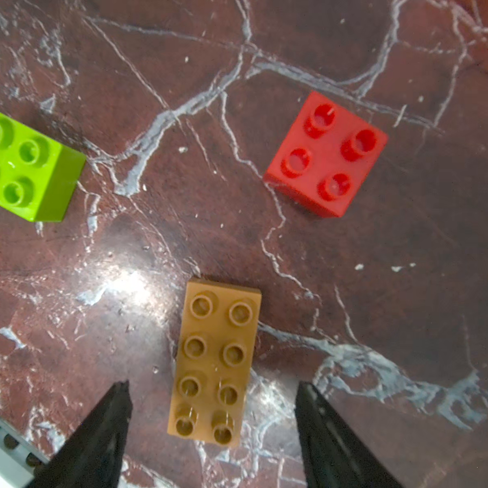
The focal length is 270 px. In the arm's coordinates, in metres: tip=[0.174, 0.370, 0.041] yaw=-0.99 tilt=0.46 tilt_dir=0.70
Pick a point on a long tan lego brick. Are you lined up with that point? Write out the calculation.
Long tan lego brick: pixel (218, 358)
Spot straight below the gripper: (215, 369)
Offset right in the image ≈ 0.001 m
Offset up in the image ≈ 0.004 m
Image right, in the arm's axes = (cos(yaw), sin(yaw)) = (cos(-0.99), sin(-0.99)) = (0.549, -0.836)
Image up, in the arm's axes = (-sin(yaw), cos(yaw)) = (0.836, 0.549)
Move = offset right × image right + offset up × image up = 0.001 × (0.549, -0.836) + 0.004 × (0.836, 0.549) = (0.004, 0.001) m
New position = tip + move = (0.174, 0.370) + (0.004, 0.001) = (0.178, 0.371) m
Length of the move = √(0.004² + 0.001²) = 0.004 m
Lined up (within 0.02 m)? 0.004 < 0.02, so yes
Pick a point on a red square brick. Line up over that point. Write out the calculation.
Red square brick: pixel (326, 153)
Spot straight below the gripper: (215, 369)
Offset right in the image ≈ 0.040 m
Offset up in the image ≈ 0.080 m
Image right, in the arm's axes = (cos(yaw), sin(yaw)) = (cos(-0.99), sin(-0.99)) = (0.549, -0.836)
Image up, in the arm's axes = (-sin(yaw), cos(yaw)) = (0.836, 0.549)
Move = offset right × image right + offset up × image up = 0.040 × (0.549, -0.836) + 0.080 × (0.836, 0.549) = (0.089, 0.010) m
New position = tip + move = (0.174, 0.370) + (0.089, 0.010) = (0.263, 0.380) m
Length of the move = √(0.089² + 0.010²) = 0.090 m
Lined up to begin with (within 0.02 m)? 0.090 ≥ 0.02, so no
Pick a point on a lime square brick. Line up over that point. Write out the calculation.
Lime square brick: pixel (21, 167)
Spot straight below the gripper: (215, 369)
Offset right in the image ≈ -0.077 m
Offset up in the image ≈ 0.077 m
Image right, in the arm's axes = (cos(yaw), sin(yaw)) = (cos(-0.99), sin(-0.99)) = (0.549, -0.836)
Image up, in the arm's axes = (-sin(yaw), cos(yaw)) = (0.836, 0.549)
Move = offset right × image right + offset up × image up = -0.077 × (0.549, -0.836) + 0.077 × (0.836, 0.549) = (0.022, 0.107) m
New position = tip + move = (0.174, 0.370) + (0.022, 0.107) = (0.196, 0.477) m
Length of the move = √(0.022² + 0.107²) = 0.109 m
Lined up to begin with (within 0.02 m)? 0.109 ≥ 0.02, so no
